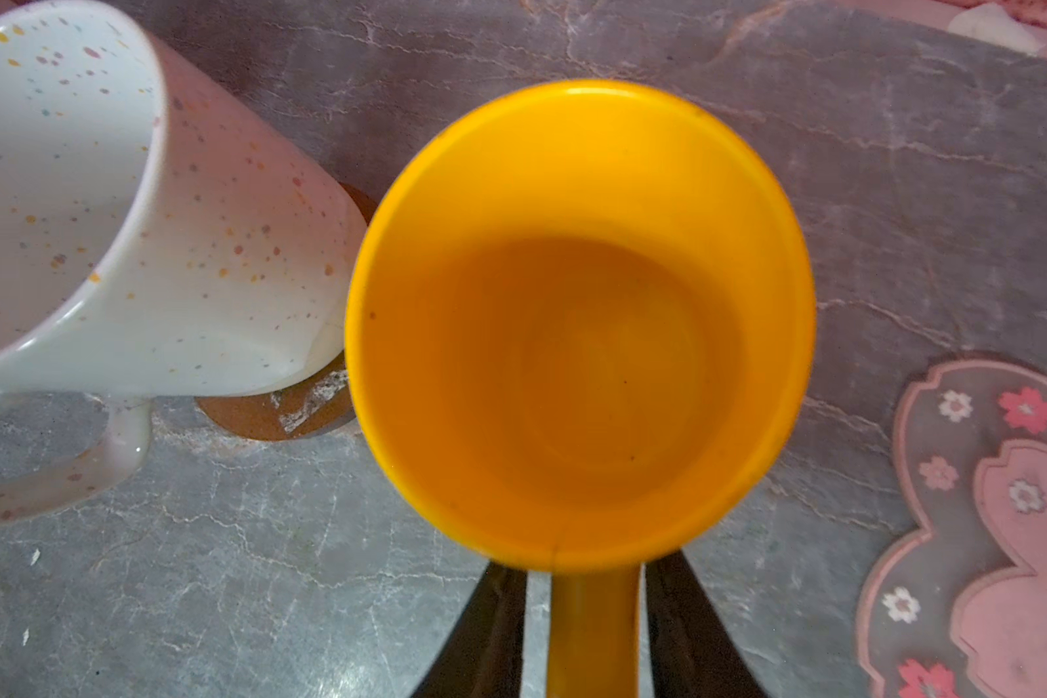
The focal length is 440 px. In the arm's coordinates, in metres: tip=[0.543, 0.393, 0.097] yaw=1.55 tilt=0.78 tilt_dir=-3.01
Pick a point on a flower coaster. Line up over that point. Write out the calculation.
Flower coaster: at (1043, 597)
Where the gripper would land: (580, 559)
Offset right in the image ≈ 0.136 m
Offset up in the image ≈ -0.019 m
Image right, in the arm's axes = (cos(yaw), sin(yaw)) = (cos(1.55), sin(1.55)) = (0.021, 1.000)
Image up, in the arm's axes = (-sin(yaw), cos(yaw)) = (-1.000, 0.021)
Move = offset right × image right + offset up × image up = 0.136 × (0.021, 1.000) + (-0.019) × (-1.000, 0.021) = (0.022, 0.136) m
New position = tip + move = (0.543, 0.393) + (0.022, 0.136) = (0.565, 0.529) m
Distance to move = √(0.022² + 0.136²) = 0.138 m
Already lined up (within 0.02 m)? 0.138 ≥ 0.02, so no
